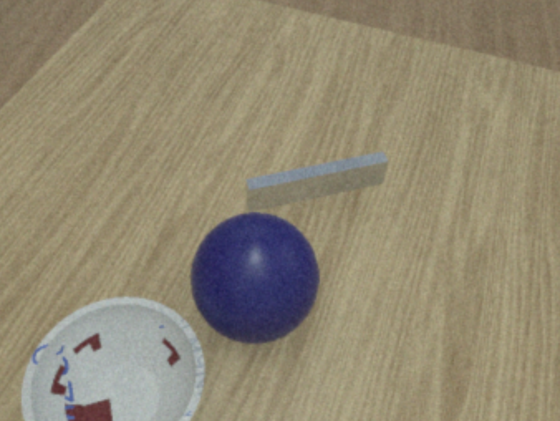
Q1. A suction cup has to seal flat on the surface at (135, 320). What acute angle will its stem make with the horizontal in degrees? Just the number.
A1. 32

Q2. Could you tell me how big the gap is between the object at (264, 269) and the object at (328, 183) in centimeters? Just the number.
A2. 4

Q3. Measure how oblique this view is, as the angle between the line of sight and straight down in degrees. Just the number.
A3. 38

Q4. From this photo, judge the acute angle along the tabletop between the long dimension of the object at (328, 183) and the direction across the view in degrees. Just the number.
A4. 17

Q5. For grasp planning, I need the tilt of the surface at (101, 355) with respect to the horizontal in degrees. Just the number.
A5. 43

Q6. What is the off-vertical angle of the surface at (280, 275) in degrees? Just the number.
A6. 53

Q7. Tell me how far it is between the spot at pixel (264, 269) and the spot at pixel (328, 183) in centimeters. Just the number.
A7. 12

